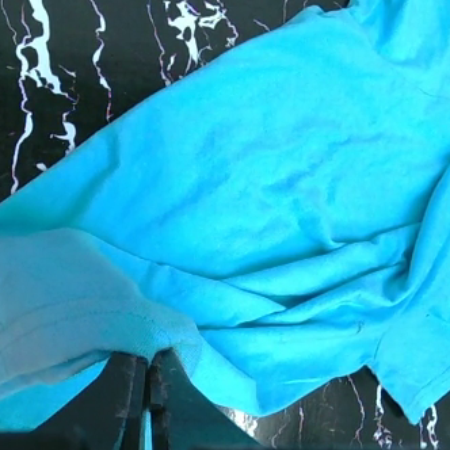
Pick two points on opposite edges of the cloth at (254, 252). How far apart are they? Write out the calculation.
True span ≈ 23.6 cm
Edges: (152, 96), (335, 376)
Span in the image = √((335 - 152)² + (376 - 96)²) = 334 px
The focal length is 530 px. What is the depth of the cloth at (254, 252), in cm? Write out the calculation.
Distance = focal length × true span / span in the image = 530 × 23.6 / 334 = 37.4 cm
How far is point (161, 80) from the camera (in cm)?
34.7
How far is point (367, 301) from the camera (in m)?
0.386
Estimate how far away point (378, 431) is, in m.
0.432
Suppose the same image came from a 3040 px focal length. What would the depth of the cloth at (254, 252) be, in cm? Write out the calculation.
Distance = focal length × true span / span in the image = 3040 × 23.6 / 334 = 214.8 cm
